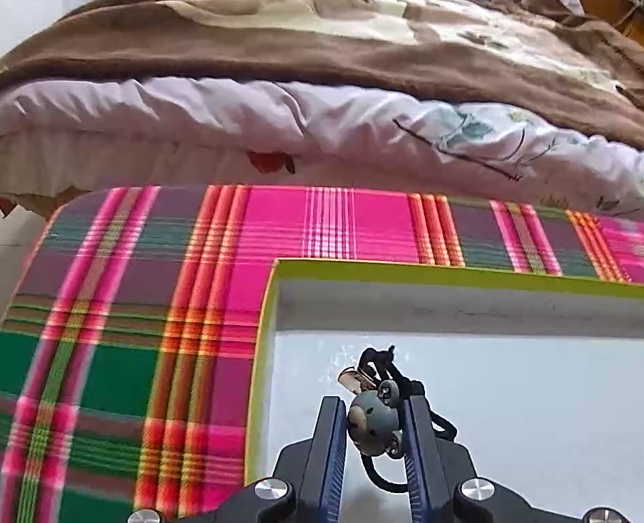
**Question:** Is there a bed in this image?
**Answer:** yes

**Question:** Where in the image do you see the plaid-covered table, and how far from the camera (in meters)? Not visible? Then just say none.
**Answer:** (x=109, y=368), 0.19 metres

**Question:** Nearer to camera: the point at (x=548, y=13), or the point at (x=166, y=312)?
**Answer:** the point at (x=166, y=312)

**Question:** Please determine how far apart the point at (x=313, y=511) and the point at (x=357, y=479) are. A rough figure will do.
**Answer:** 0.10 metres

